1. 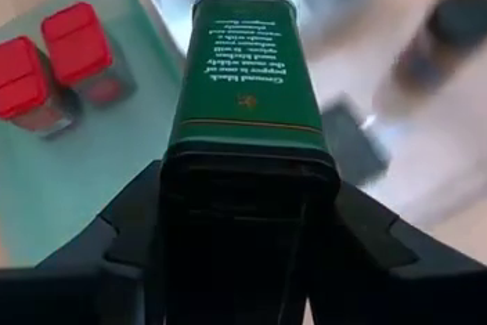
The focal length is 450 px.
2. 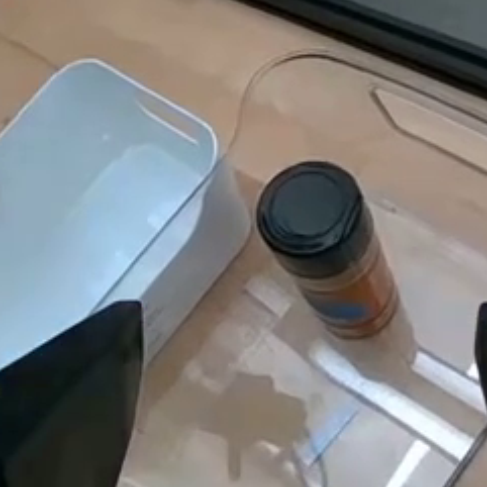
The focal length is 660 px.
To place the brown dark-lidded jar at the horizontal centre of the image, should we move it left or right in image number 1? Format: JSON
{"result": "left"}
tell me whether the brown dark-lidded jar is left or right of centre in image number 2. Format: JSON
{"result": "right"}
